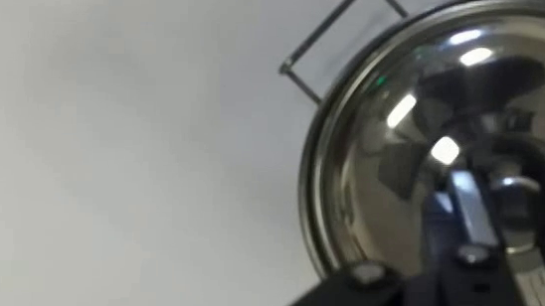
* **the spot at pixel (191, 290) distance from lens:** 24.1 cm
* **the spot at pixel (117, 138) depth from viewpoint:** 23.0 cm
* **depth at the spot at pixel (270, 34):** 21.6 cm
